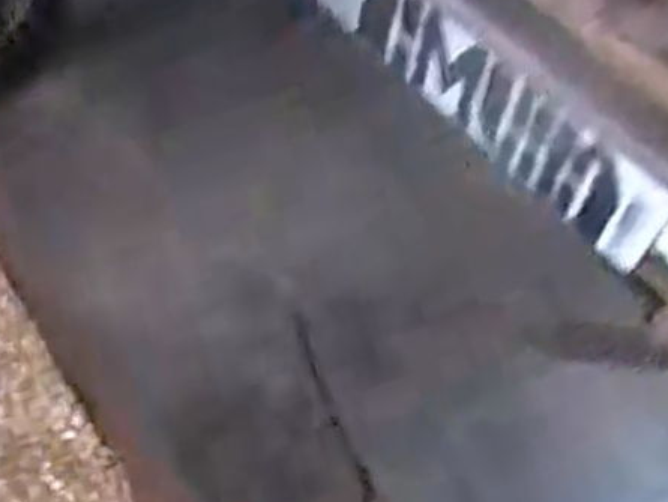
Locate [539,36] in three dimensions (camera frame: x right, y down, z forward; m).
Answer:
(0.327, -0.344, 1.787)

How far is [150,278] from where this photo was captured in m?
1.817

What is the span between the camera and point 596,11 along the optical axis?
1.685m

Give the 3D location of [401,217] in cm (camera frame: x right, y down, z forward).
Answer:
(12.5, -6.3, 205.0)

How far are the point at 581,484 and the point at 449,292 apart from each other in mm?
405

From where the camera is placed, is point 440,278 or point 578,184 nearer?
point 578,184

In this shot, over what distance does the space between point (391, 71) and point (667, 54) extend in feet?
1.831

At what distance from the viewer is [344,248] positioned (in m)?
2.094

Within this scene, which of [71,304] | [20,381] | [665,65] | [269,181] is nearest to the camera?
[20,381]

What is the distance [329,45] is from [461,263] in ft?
1.593

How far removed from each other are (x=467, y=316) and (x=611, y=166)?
0.389 m

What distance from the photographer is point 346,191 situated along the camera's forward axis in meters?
2.102

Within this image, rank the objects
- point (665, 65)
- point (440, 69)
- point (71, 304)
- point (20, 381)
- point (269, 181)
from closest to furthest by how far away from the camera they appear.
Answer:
point (20, 381) < point (665, 65) < point (71, 304) < point (440, 69) < point (269, 181)

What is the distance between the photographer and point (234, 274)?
1.798 meters

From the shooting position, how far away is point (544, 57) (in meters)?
1.795

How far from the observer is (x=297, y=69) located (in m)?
2.099

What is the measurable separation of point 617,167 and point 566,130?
0.103 m

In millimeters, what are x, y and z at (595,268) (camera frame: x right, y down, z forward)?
(432, 30, 1849)

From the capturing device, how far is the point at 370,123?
207.4 centimetres

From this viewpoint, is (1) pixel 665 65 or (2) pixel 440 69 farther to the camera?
(2) pixel 440 69

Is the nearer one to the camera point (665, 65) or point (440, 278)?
point (665, 65)

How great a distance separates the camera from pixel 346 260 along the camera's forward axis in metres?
2.096

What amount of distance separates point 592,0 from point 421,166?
45.7 cm
